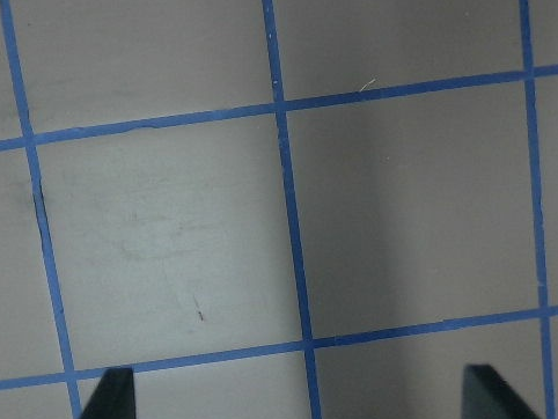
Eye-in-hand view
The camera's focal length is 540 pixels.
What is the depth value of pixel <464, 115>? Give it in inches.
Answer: Roughly 20.5 in from the viewpoint.
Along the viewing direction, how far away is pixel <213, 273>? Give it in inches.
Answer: 20.8 in, roughly.
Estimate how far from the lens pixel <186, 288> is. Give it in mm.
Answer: I'd estimate 530 mm.
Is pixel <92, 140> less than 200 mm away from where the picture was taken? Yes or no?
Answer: no
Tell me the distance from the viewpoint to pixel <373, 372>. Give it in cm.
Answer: Somewhere near 55.7 cm.
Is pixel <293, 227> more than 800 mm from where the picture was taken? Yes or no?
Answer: no
